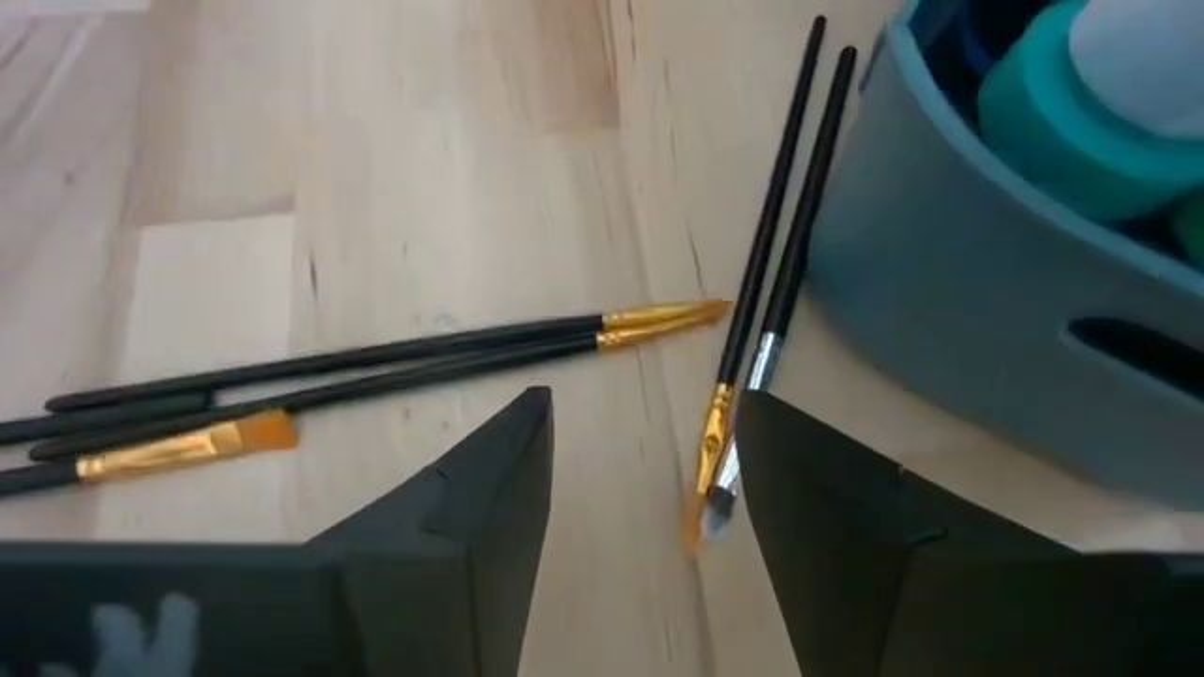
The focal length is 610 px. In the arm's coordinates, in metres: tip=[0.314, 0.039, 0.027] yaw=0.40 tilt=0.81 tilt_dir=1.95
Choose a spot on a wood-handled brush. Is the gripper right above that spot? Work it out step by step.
Wood-handled brush: at (256, 433)
Going straight down, the gripper lands at: (638, 491)
Offset right in the picture ≈ -0.090 m
Offset up in the picture ≈ 0.011 m
Picture right, in the arm's axes = (cos(yaw), sin(yaw)) = (cos(0.40), sin(0.40)) = (0.921, 0.389)
Picture up, in the arm's axes = (-sin(yaw), cos(yaw)) = (-0.389, 0.921)
Move = offset right × picture right + offset up × picture up = -0.090 × (0.921, 0.389) + 0.011 × (-0.389, 0.921) = (-0.087, -0.025) m
Goal = tip + move = (0.314, 0.039) + (-0.087, -0.025) = (0.227, 0.014) m
Distance to move = √((-0.087)² + (-0.025)²) = 0.091 m
Lined up (within 0.02 m)? 0.091 ≥ 0.02, so no
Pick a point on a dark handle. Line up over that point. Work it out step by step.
Dark handle: at (47, 476)
Going straight down, the gripper lands at: (638, 491)
Offset right in the picture ≈ -0.134 m
Offset up in the picture ≈ 0.000 m
Picture right, in the arm's axes = (cos(yaw), sin(yaw)) = (cos(0.40), sin(0.40)) = (0.921, 0.389)
Picture up, in the arm's axes = (-sin(yaw), cos(yaw)) = (-0.389, 0.921)
Move = offset right × picture right + offset up × picture up = -0.134 × (0.921, 0.389) + 0.000 × (-0.389, 0.921) = (-0.123, -0.052) m
Goal = tip + move = (0.314, 0.039) + (-0.123, -0.052) = (0.191, -0.013) m
Distance to move = √((-0.123)² + (-0.052)²) = 0.134 m
Lined up already (within 0.02 m)? 0.134 ≥ 0.02, so no
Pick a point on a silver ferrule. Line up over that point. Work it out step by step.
Silver ferrule: at (772, 341)
Going straight down, the gripper lands at: (638, 491)
Offset right in the picture ≈ 0.034 m
Offset up in the picture ≈ 0.037 m
Picture right, in the arm's axes = (cos(yaw), sin(yaw)) = (cos(0.40), sin(0.40)) = (0.921, 0.389)
Picture up, in the arm's axes = (-sin(yaw), cos(yaw)) = (-0.389, 0.921)
Move = offset right × picture right + offset up × picture up = 0.034 × (0.921, 0.389) + 0.037 × (-0.389, 0.921) = (0.017, 0.047) m
Goal = tip + move = (0.314, 0.039) + (0.017, 0.047) = (0.331, 0.086) m
Distance to move = √(0.017² + 0.047²) = 0.050 m
Lined up already (within 0.02 m)? 0.050 ≥ 0.02, so no
